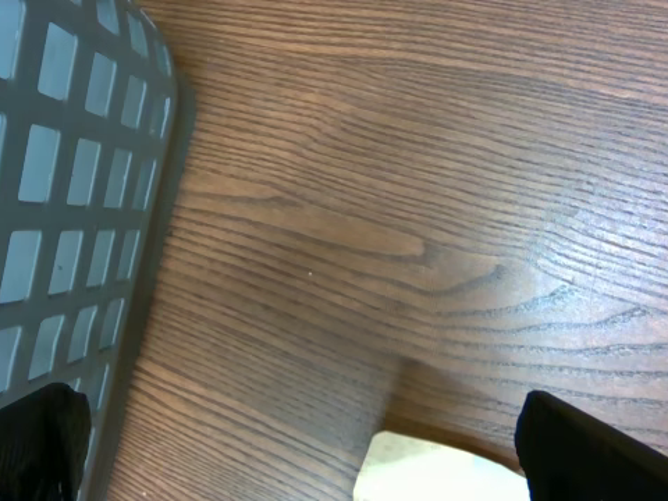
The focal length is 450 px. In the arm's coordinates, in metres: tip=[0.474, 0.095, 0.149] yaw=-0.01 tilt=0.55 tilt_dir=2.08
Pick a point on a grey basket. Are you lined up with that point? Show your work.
Grey basket: pixel (22, 102)
Going straight down, the gripper lands at: (378, 320)
Error right in the image ~ -0.094 m
Error up in the image ~ 0.080 m
Image right, in the arm's axes = (cos(yaw), sin(yaw)) = (cos(-0.01), sin(-0.01)) = (1.000, -0.010)
Image up, in the arm's axes = (-sin(yaw), cos(yaw)) = (0.010, 1.000)
Move = error right * image right + error up * image up = -0.094 * (1.000, -0.010) + 0.080 * (0.010, 1.000) = (-0.093, 0.081) m
Target = tip + move = (0.474, 0.095) + (-0.093, 0.081) = (0.381, 0.176) m
Distance to move = sqrt((-0.093)**2 + 0.081**2) = 0.123 m
Lined up (within 0.02 m)? 0.123 >= 0.02, so no
